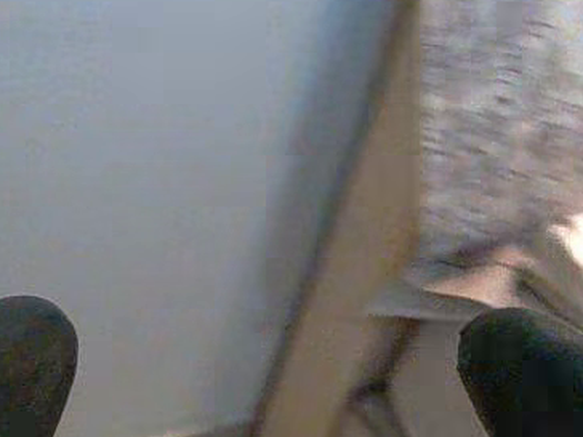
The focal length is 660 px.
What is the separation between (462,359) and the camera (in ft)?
0.351

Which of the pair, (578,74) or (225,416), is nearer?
(578,74)

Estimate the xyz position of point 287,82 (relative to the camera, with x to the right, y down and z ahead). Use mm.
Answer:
(-6, -136, 678)

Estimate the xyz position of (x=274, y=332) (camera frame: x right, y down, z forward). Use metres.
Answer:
(-0.023, 0.157, 0.889)

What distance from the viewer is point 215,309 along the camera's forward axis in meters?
0.810

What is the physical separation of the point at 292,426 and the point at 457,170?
0.491 meters

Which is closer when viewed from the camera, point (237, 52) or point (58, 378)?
point (58, 378)

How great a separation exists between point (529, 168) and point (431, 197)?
0.092m

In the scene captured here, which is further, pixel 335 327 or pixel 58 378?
pixel 335 327

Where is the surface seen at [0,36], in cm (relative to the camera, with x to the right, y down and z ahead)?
(-22.7, -14.3, 50.3)

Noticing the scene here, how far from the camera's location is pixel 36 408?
80 millimetres

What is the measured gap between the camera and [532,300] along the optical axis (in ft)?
2.278

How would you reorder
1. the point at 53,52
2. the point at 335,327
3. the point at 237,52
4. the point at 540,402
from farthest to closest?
the point at 335,327
the point at 237,52
the point at 53,52
the point at 540,402

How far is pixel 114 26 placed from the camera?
1.810ft

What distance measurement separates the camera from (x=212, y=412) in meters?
0.912

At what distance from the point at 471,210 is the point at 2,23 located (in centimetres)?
44.7

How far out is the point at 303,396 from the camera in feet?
3.055

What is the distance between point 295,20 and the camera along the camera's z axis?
0.642m

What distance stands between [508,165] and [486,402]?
1.894 feet

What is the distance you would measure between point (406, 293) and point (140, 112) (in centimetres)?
36.9

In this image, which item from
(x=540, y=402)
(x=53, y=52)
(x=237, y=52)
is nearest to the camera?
(x=540, y=402)

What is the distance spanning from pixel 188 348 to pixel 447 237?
0.353 metres

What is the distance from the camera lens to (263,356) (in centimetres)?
90.4
